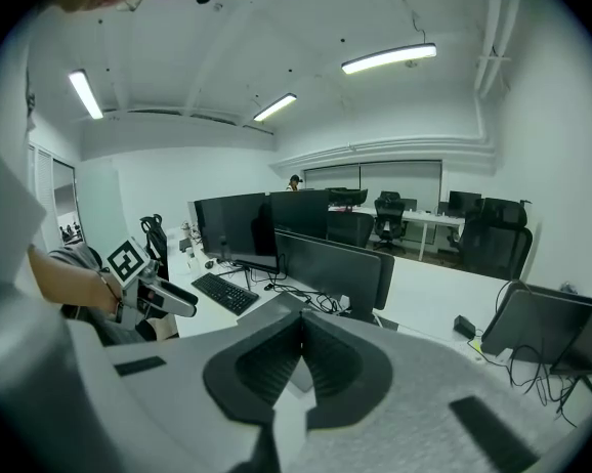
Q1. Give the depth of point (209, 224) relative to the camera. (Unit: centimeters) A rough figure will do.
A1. 86

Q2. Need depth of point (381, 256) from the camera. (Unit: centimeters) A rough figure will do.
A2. 47

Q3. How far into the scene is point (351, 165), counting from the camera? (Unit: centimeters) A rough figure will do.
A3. 357

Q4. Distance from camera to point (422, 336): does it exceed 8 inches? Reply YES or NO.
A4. YES

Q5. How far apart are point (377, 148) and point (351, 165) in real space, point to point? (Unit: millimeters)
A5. 849

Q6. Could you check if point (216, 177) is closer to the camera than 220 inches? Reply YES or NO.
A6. YES

